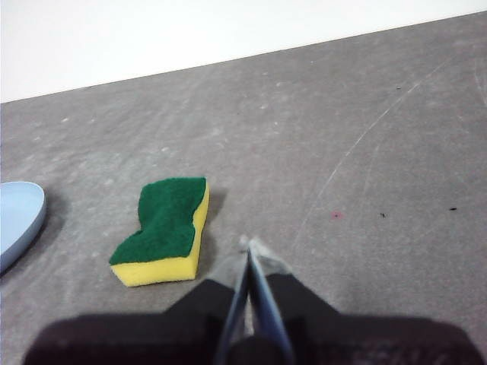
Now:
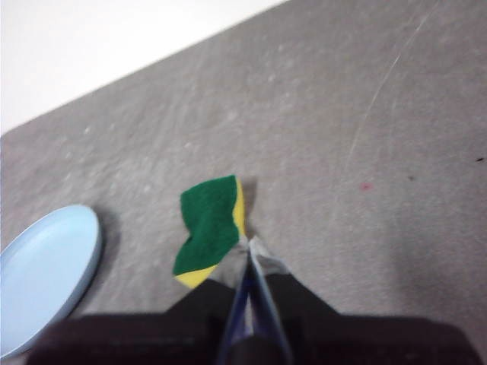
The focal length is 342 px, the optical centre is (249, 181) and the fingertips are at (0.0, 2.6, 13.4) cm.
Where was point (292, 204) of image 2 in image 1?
[258, 219]
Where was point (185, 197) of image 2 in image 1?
[147, 190]
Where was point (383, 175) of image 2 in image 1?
[355, 208]
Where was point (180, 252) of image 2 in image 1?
[124, 242]
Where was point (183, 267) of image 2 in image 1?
[123, 257]
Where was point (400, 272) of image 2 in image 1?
[357, 302]
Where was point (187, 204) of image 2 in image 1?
[147, 196]
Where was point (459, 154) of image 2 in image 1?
[433, 201]
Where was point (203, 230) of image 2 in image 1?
[157, 224]
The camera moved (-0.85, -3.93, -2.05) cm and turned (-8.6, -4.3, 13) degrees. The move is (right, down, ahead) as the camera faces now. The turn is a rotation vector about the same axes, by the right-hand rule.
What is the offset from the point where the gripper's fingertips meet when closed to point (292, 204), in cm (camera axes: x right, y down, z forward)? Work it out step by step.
Match in image 1: (258, 219)
Lens distortion: small
Corrected for the turn = (258, 219) rotated by (8.6, 4.3, -13) degrees = (286, 162)
Disparity in y = 162 - 204 = -42 px
Pixels from centre = 162 - 181 = -19 px
Depth = (focal length · move down - pixels from centre · move ahead) / disparity = (342 · (-3.93) - (-19) · (-2.05)) / (-42) = (-1344.06 - 38.95) / (-42) = -1383.01 / (-42) = 32.9 cm
Right of the camera = (x - centre x) · depth / focal length = (292 - 249) · 32.9 / 342 = 4.1 cm
Down from the camera = (y - centre y) · depth / focal length = (204 - 181) · 32.9 / 342 = 2.2 cm
From the fingertips = (right, down, depth) - fingertips = (4.1, 2.2, 32.9) - (0.0, 2.6, 13.4) = (4.1, -0.4, 19.5) cm
Is that point where the fingertips would close? no
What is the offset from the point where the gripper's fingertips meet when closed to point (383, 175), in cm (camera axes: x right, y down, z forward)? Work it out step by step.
Match in image 1: (355, 208)
Lens distortion: small
Corrected for the turn = (355, 208) rotated by (8.6, 4.3, -13) degrees = (382, 129)
Disparity in y = 129 - 175 = -46 px
Pixels from centre = 129 - 181 = -52 px
Depth = (focal length · move down - pixels from centre · move ahead) / disparity = (342 · (-3.93) - (-52) · (-2.05)) / (-46) = (-1344.06 - 106.6) / (-46) = -1450.66 / (-46) = 31.5 cm
Right of the camera = (x - centre x) · depth / focal length = (383 - 249) · 31.5 / 342 = 12.3 cm
Down from the camera = (y - centre y) · depth / focal length = (175 - 181) · 31.5 / 342 = -0.6 cm
From the fingertips = (right, down, depth) - fingertips = (12.3, -0.6, 31.5) - (0.0, 2.6, 13.4) = (12.3, -3.2, 18.1) cm
Is that point where the fingertips would close? no
